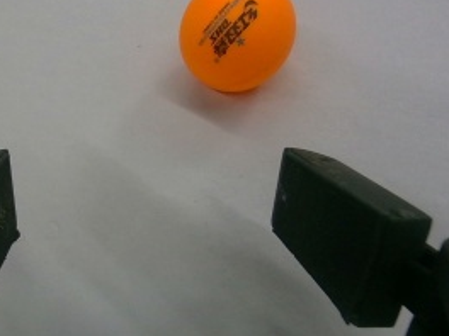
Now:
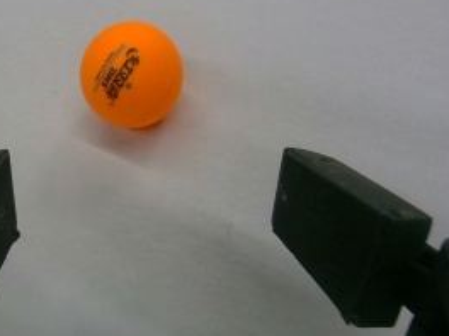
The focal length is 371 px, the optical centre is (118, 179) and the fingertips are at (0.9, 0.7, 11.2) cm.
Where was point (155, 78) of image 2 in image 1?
[266, 38]
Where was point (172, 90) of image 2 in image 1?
[280, 55]
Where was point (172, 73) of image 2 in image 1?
[284, 36]
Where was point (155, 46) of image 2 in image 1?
[272, 2]
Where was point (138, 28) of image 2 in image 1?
out of view
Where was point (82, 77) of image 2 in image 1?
[183, 27]
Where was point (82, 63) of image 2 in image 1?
[187, 11]
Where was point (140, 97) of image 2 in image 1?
[246, 58]
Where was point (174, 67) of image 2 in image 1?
[287, 28]
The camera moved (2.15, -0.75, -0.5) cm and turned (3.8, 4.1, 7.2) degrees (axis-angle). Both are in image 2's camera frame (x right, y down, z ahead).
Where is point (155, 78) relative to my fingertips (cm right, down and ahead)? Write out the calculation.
In image 1: (266, 38)
Lens distortion: small
With the camera's turn undone = (266, 38) rotated by (-3.8, -4.1, -7.2) degrees = (217, 54)
Parallax in x = 217 - 155 = 62 px
Pixels from centre = 217 - 118 = 99 px
Depth = (focal length * move right - pixels from centre * move ahead) / parallax = (371 * 2.15 - 99 * (-0.5)) / 62 = (797.65 - (-49.5)) / 62 = 847.15 / 62 = 13.7 cm
Right of the camera = (x - centre x) * depth / focal length = (155 - 118) * 13.7 / 371 = 1.4 cm
Down from the camera = (y - centre y) * depth / focal length = (78 - 179) * 13.7 / 371 = -3.7 cm
From the fingertips = (right, down, depth) - fingertips = (1.4, -3.7, 13.7) - (0.9, 0.7, 11.2) = (0.5, -4.4, 2.5) cm
Would the fingertips close on that exact spot? no
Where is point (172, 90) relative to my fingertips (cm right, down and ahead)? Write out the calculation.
In image 1: (280, 55)
Lens distortion: small
With the camera's turn undone = (280, 55) rotated by (-3.8, -4.1, -7.2) degrees = (232, 68)
Parallax in x = 232 - 172 = 60 px
Pixels from centre = 232 - 118 = 114 px
Depth = (focal length * move right - pixels from centre * move ahead) / parallax = (371 * 2.15 - 114 * (-0.5)) / 60 = (797.65 - (-57)) / 60 = 854.65 / 60 = 14.2 cm
Right of the camera = (x - centre x) * depth / focal length = (172 - 118) * 14.2 / 371 = 2.1 cm
Down from the camera = (y - centre y) * depth / focal length = (90 - 179) * 14.2 / 371 = -3.4 cm
From the fingertips = (right, down, depth) - fingertips = (2.1, -3.4, 14.2) - (0.9, 0.7, 11.2) = (1.2, -4.1, 3.0) cm
Would the fingertips close on that exact spot? no
